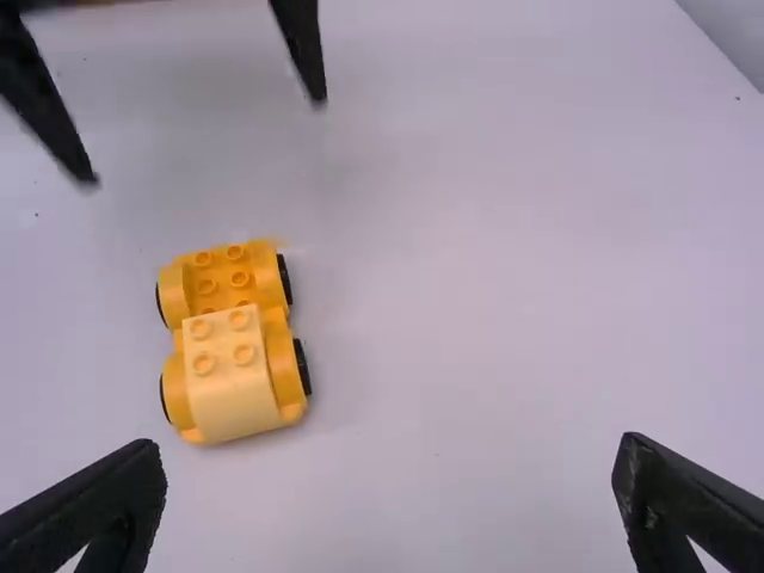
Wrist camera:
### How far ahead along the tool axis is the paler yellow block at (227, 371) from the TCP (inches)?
3.4 in

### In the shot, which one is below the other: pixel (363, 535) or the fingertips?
pixel (363, 535)

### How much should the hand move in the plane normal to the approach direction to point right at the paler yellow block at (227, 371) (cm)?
6.4 cm left; 3.9 cm down

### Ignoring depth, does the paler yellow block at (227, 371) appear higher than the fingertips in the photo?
yes

